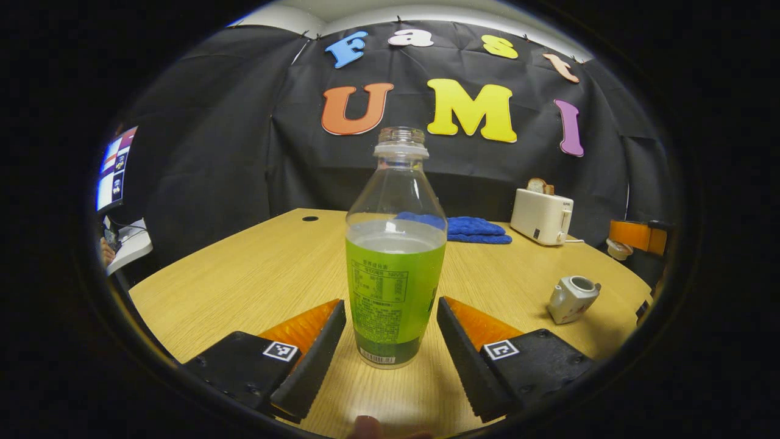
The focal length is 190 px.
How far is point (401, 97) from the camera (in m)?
0.58
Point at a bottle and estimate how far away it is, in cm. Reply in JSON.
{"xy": [397, 218], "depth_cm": 9.7}
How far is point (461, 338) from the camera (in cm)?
8.9
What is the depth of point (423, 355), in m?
0.15
